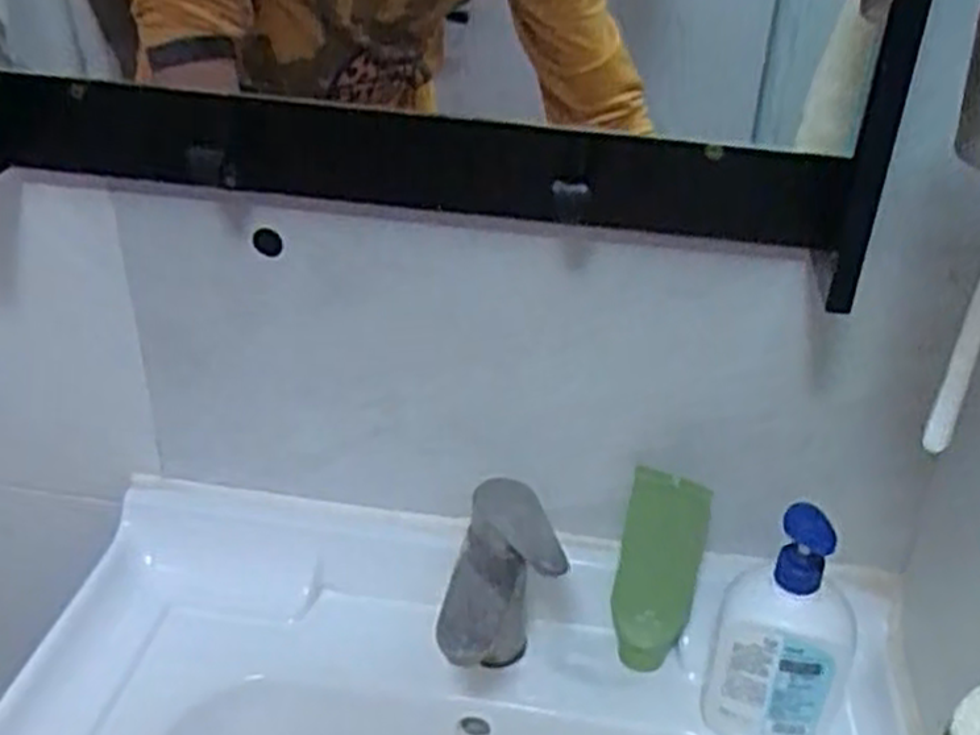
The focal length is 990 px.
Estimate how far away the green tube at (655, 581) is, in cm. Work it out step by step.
Endpoints: (676, 475), (636, 671)
Physical span ≈ 14.8 cm
Span in pixels = √((676 - 636)² + (671 - 475)²) = 200 px
Distance = focal length × physical span / span in pixels = 990 × 14.8 / 200 = 73.3 cm
